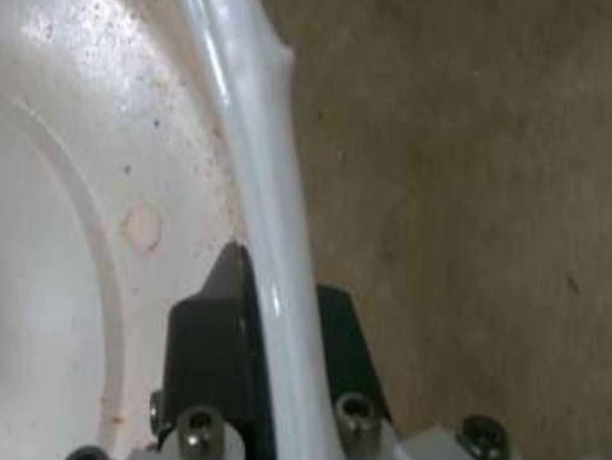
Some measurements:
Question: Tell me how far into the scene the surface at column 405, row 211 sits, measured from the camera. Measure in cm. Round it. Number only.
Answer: 73

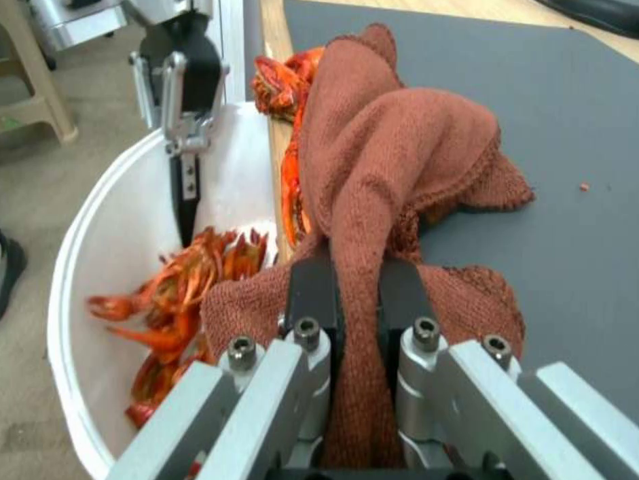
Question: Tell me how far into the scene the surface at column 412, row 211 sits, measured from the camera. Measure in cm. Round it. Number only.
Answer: 14

